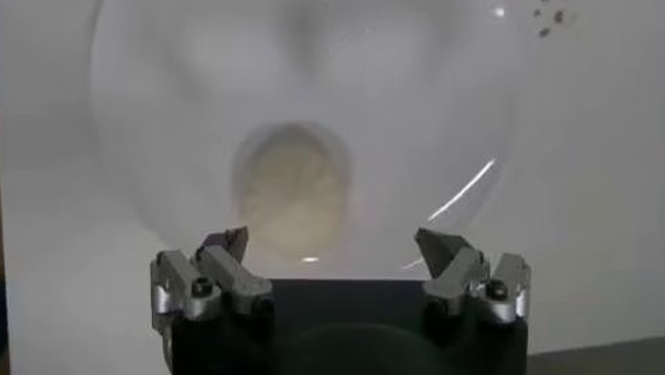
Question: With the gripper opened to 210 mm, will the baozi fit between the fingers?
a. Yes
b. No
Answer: a

